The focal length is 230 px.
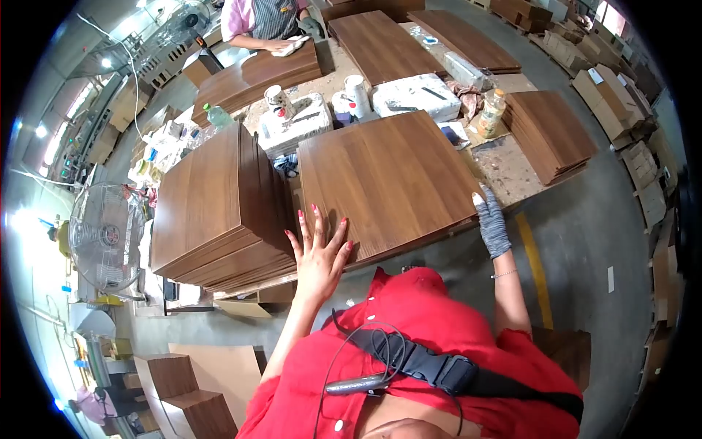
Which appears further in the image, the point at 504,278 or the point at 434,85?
the point at 434,85

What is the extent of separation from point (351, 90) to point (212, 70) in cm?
248.1

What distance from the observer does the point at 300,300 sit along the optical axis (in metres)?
0.38

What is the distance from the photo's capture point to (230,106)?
3.089 ft

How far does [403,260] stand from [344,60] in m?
1.23

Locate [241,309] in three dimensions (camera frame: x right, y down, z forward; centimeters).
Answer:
(-76.3, 60.4, 135.3)

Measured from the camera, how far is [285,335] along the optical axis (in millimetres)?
370

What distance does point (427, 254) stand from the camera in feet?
4.70

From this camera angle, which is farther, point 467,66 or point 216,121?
point 216,121

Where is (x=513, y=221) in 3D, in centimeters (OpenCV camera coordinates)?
(111.4, -0.6, 125.0)

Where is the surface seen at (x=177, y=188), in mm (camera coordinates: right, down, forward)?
(-459, -91, 461)

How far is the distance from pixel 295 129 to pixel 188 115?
1005 mm

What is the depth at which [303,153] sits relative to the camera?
1.849 ft

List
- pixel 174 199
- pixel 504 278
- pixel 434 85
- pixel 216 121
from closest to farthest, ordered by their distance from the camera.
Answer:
pixel 504 278 → pixel 174 199 → pixel 434 85 → pixel 216 121

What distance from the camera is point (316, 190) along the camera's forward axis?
1.669ft

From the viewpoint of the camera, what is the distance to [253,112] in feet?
3.04

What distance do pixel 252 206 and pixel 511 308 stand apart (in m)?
0.55

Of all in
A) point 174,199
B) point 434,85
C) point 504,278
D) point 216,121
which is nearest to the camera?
point 504,278

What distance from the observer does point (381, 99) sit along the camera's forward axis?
68.6 cm

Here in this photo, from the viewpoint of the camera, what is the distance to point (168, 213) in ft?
1.44

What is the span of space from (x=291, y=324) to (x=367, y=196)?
0.30 m

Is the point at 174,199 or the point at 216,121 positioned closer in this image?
the point at 174,199

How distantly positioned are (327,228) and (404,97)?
0.54 meters
